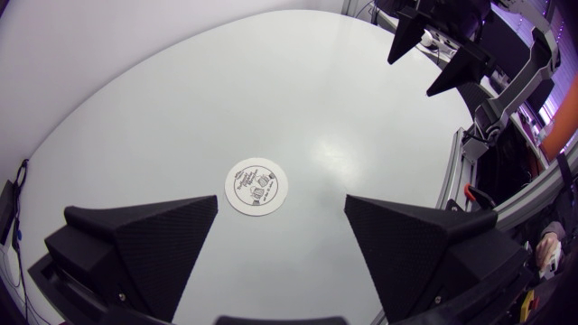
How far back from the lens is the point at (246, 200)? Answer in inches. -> About 12.2 in from the camera.
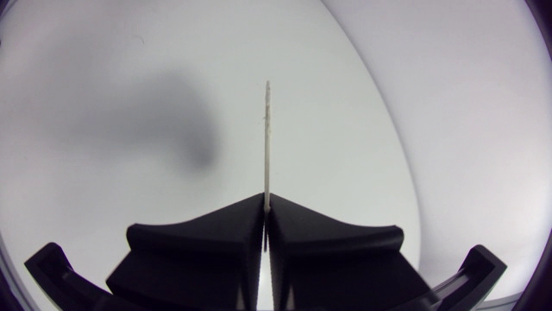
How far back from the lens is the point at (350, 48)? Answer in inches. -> About 19.3 in from the camera.
